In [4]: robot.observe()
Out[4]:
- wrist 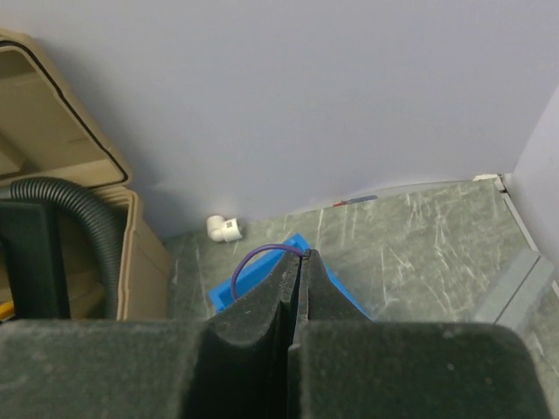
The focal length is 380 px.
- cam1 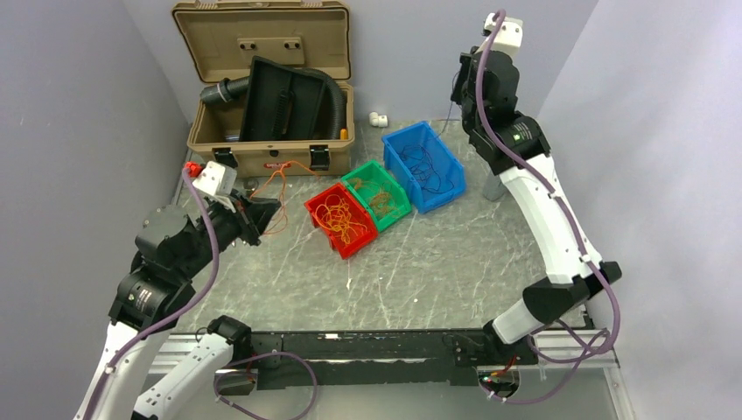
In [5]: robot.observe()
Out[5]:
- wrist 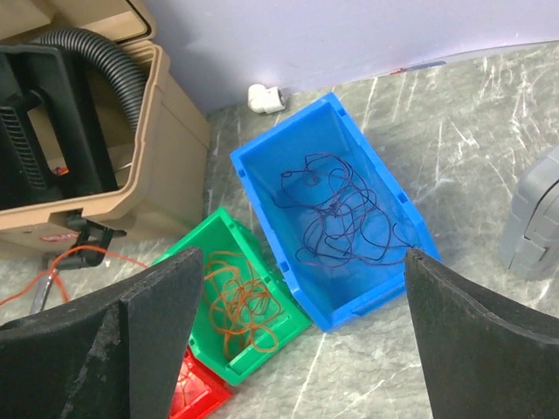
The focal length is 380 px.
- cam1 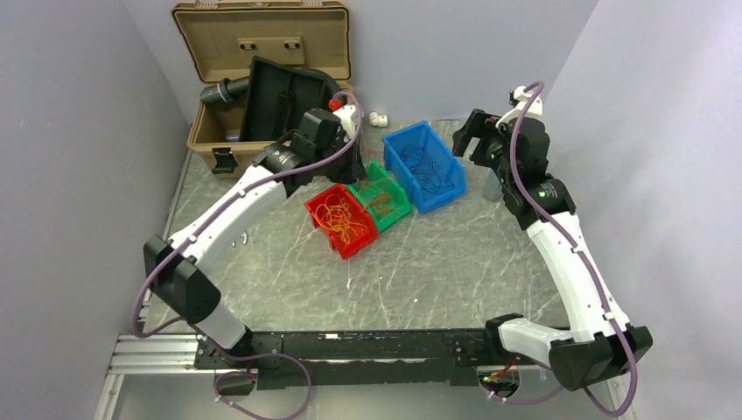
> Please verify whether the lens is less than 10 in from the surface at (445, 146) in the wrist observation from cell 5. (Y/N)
N
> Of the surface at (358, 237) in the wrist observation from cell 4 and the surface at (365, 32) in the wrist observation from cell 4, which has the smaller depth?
Pretty sure it's the surface at (365, 32) in the wrist observation from cell 4.
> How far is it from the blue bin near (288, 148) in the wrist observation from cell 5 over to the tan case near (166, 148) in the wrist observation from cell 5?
About 6.4 in.
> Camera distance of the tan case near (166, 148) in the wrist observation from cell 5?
Around 20.5 in.
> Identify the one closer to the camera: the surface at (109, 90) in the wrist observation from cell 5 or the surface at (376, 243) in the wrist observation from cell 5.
The surface at (376, 243) in the wrist observation from cell 5, it seems.
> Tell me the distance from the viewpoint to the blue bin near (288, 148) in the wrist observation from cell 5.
19.8 in from the camera.
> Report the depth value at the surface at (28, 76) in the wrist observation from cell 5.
20.8 in, roughly.
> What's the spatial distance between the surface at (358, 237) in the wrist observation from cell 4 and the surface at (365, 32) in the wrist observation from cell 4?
Close to 13.5 in.
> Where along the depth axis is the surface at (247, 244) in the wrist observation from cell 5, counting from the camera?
The depth is 18.3 in.
